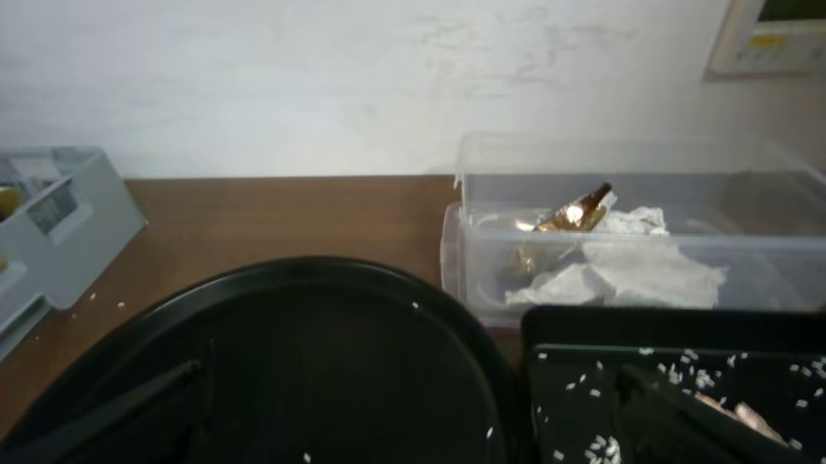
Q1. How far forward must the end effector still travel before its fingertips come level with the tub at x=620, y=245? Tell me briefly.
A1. 21.3 centimeters or so.

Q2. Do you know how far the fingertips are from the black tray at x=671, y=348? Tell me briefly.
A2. It's 34.3 centimeters.

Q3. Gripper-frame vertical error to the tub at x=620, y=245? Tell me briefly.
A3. It's 7.1 centimeters down in the gripper's frame.

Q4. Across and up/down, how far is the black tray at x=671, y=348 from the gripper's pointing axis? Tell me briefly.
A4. Shift 21.9 centimeters to the right and 16.4 centimeters down.

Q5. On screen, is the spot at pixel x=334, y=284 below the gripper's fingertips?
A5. No.

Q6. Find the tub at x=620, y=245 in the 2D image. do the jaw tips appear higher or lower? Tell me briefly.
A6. In the 2D image, the jaw tips appear lower than the tub at x=620, y=245.

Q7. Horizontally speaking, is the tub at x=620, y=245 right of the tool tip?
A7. Yes.

